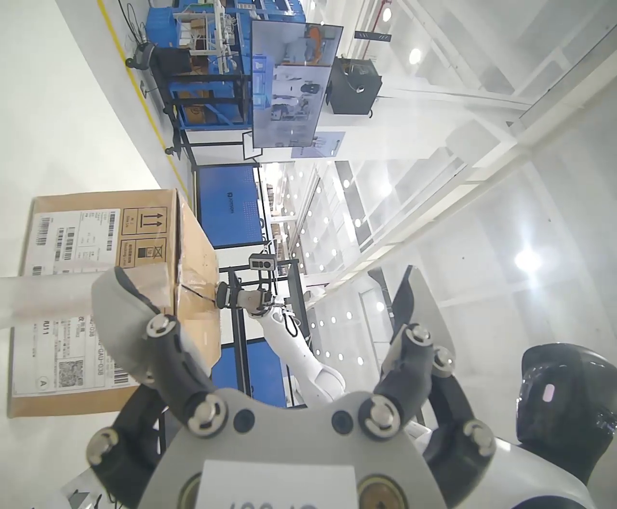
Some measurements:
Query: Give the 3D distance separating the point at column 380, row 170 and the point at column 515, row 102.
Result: 2.509 m
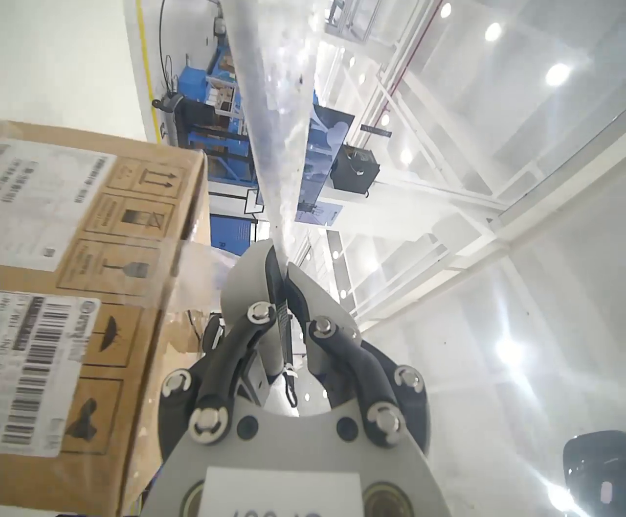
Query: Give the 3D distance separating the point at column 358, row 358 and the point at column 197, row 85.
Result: 3.540 m
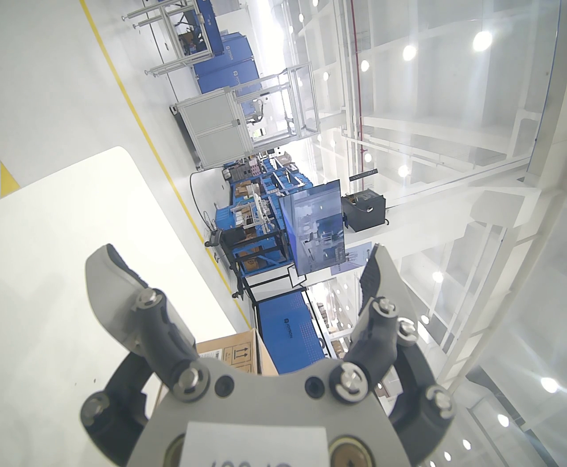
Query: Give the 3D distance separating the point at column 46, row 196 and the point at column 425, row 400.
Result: 0.364 m
